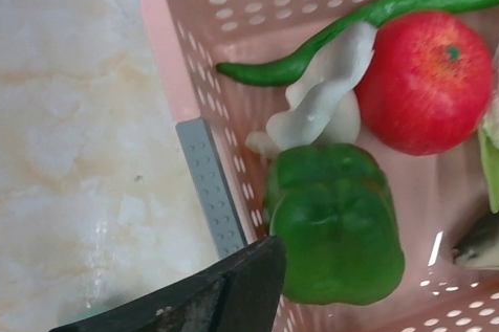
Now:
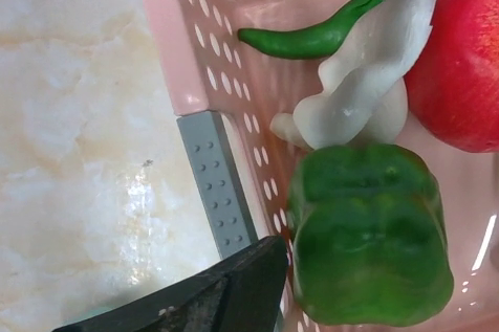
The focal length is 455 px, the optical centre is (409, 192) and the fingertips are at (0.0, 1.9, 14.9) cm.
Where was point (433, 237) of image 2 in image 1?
[384, 215]
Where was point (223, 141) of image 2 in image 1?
[212, 144]
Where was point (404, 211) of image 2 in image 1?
[357, 191]
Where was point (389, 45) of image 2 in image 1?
[341, 67]
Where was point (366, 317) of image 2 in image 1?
[332, 294]
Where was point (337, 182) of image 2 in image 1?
[303, 172]
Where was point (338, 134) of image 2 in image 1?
[303, 136]
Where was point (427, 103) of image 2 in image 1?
[375, 114]
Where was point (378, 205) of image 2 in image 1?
[337, 188]
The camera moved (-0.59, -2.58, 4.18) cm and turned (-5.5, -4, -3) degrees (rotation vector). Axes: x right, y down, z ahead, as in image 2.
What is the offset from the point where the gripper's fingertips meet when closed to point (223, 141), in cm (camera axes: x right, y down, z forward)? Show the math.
Same point in image 1: (212, 144)
Lens distortion: small
Without the rotation = (212, 144) rotated by (5.5, 4, 3) degrees = (250, 92)
Shift in y = 92 - 141 = -49 px
Pixels from centre = 92 - 192 = -100 px
Depth = (focal length × move down - pixels from centre × move ahead) / shift = (455 × (-2.58) - (-100) × 4.18) / (-49) = (-1173.9 - (-418)) / (-49) = -755.9 / (-49) = 15.4 cm
Right of the camera = (x - centre x) × depth / focal length = (223 - 409) × 15.4 / 455 = -6.3 cm
Down from the camera = (y - centre y) × depth / focal length = (141 - 192) × 15.4 / 455 = -1.7 cm
Offset = (right, down, depth) - fingertips = (-6.3, -1.7, 15.4) - (0.0, 1.9, 14.9) = (-6.3, -3.6, 0.5) cm
If I closed now, would that point be between the fingertips? no
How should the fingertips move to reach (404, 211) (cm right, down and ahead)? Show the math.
Same point in image 1: (357, 191)
Lens distortion: small
Without the rotation = (357, 191) rotated by (5.5, 4, 3) degrees = (390, 145)
Shift in y = 145 - 211 = -66 px
Pixels from centre = 145 - 192 = -47 px
Depth = (focal length × move down - pixels from centre × move ahead) / shift = (455 × (-2.58) - (-47) × 4.18) / (-66) = (-1173.9 - (-196.46)) / (-66) = -977.44 / (-66) = 14.8 cm
Right of the camera = (x - centre x) × depth / focal length = (404 - 409) × 14.8 / 455 = -0.2 cm
Down from the camera = (y - centre y) × depth / focal length = (211 - 192) × 14.8 / 455 = 0.6 cm
Offset = (right, down, depth) - fingertips = (-0.2, 0.6, 14.8) - (0.0, 1.9, 14.9) = (-0.2, -1.3, -0.1) cm
If I closed now, would that point be between the fingertips? maybe
